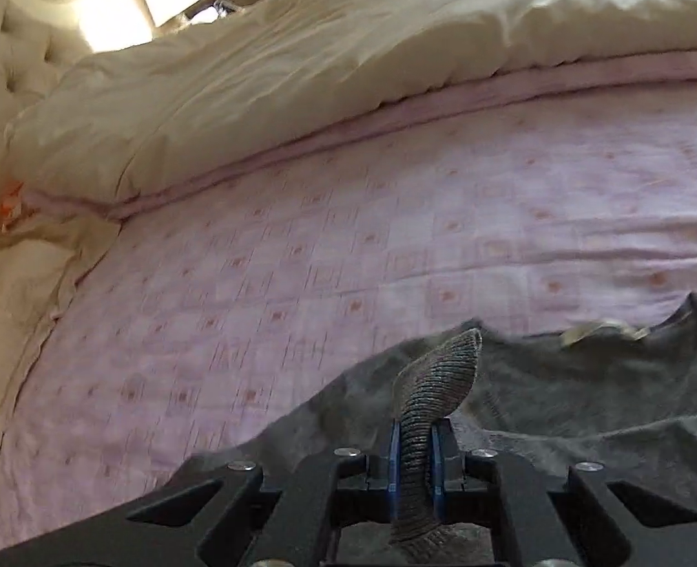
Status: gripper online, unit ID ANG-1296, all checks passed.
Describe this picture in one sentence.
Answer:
A black two-fingered gripper pinches part of a grey garment lying on a bed with a pink patterned sheet and a cream cover pushed to the far side.
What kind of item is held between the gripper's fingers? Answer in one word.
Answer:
Clothing
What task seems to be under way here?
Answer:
The gripper seems to be folding or picking up a garment on a bed.
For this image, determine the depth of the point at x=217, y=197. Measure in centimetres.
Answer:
69.9
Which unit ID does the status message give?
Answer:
The unit ID is ANG-1296.
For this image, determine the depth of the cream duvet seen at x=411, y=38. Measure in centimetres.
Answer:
55.9
